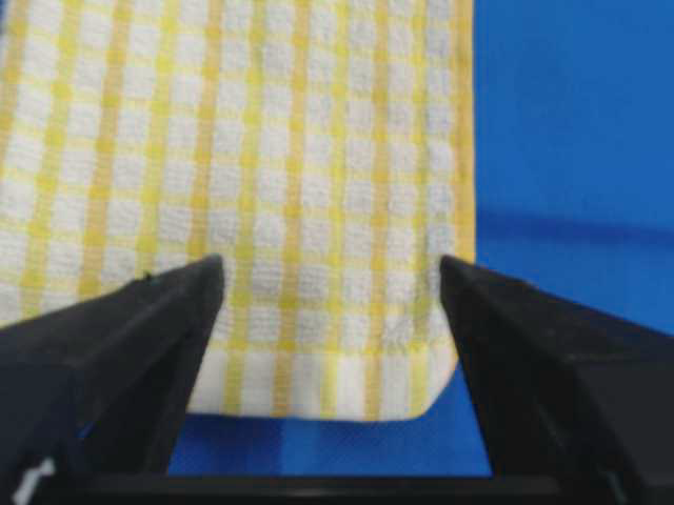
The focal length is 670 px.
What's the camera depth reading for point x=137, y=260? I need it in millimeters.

~181 mm

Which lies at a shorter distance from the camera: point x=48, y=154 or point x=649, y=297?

Point x=48, y=154

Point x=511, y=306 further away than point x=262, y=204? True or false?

False

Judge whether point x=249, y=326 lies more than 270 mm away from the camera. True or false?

False

